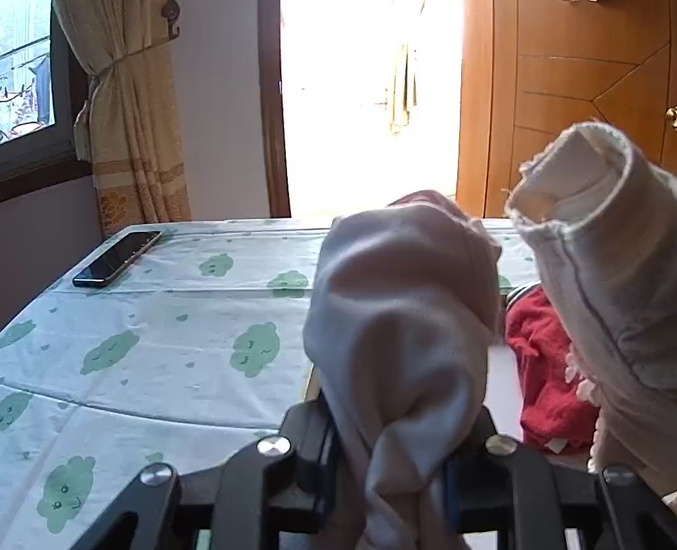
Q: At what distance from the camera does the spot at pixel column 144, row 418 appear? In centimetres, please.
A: 24.7 centimetres.
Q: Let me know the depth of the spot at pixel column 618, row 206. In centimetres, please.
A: 7.0 centimetres.
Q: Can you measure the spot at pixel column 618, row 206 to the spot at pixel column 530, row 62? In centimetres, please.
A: 116.5 centimetres.
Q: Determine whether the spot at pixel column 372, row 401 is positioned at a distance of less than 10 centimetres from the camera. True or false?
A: True.
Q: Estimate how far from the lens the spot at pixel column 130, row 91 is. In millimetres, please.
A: 800 millimetres.
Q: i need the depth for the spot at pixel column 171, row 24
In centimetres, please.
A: 84.4 centimetres.
